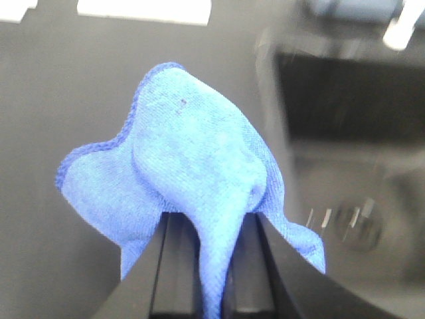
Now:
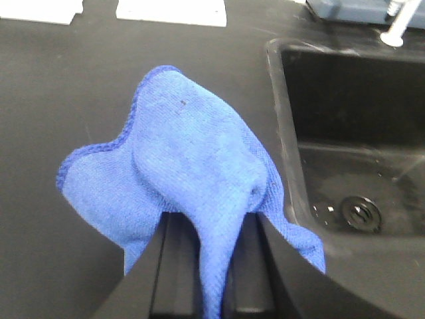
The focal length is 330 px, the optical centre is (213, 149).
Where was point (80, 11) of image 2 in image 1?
[34, 6]
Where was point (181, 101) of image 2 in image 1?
moved
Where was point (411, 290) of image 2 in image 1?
out of view
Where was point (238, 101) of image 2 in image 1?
hidden
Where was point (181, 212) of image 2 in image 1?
moved
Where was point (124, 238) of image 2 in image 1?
moved
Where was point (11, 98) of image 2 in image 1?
out of view
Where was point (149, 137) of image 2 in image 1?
moved
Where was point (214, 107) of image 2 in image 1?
moved
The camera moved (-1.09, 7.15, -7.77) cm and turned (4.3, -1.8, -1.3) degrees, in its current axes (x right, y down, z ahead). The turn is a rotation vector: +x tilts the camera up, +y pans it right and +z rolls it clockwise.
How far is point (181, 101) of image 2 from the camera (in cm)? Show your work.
In image 1: it moved, so can't triangulate
Depth by eye ≈ 14.3 cm
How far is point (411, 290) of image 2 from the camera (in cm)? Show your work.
In image 1: out of view, so can't triangulate
Depth by eye ≈ 36.9 cm
